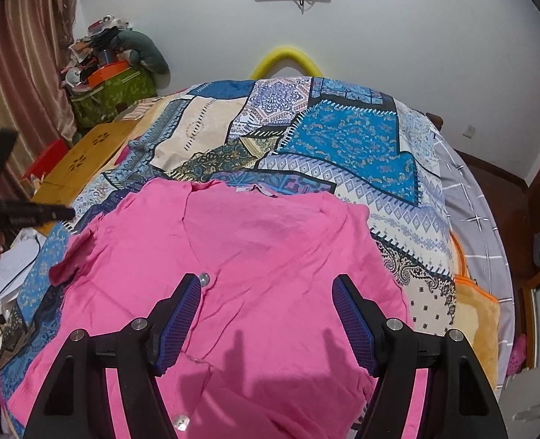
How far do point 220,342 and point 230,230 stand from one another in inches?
4.59

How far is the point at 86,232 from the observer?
0.244 m

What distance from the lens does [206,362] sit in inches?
6.34

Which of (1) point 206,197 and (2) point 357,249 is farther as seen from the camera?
(1) point 206,197

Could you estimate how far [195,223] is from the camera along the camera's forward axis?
24.8 cm

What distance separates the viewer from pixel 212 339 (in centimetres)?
18.2

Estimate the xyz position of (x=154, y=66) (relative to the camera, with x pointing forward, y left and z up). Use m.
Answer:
(1.197, 0.799, 1.079)

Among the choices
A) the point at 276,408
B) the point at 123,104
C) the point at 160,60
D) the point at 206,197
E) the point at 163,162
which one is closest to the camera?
the point at 276,408

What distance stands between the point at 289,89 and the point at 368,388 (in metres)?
0.630

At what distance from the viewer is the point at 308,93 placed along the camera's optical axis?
52.5 centimetres

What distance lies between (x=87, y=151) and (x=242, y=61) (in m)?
1.058

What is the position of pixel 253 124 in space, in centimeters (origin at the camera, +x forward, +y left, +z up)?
(50.5, 3.7, 22.1)

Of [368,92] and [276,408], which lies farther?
[368,92]

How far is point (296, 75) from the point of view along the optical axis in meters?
1.186

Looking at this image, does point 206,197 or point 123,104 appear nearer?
point 206,197

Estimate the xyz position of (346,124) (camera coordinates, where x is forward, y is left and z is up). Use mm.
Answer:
(462, -172, 211)

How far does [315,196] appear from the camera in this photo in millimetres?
288

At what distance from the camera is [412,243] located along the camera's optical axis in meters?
0.273

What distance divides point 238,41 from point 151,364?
152.9 centimetres

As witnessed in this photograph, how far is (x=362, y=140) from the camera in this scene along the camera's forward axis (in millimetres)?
428

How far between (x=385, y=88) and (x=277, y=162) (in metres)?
1.229

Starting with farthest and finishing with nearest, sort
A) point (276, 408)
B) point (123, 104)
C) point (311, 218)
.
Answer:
point (123, 104) → point (311, 218) → point (276, 408)

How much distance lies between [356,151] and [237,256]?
299mm
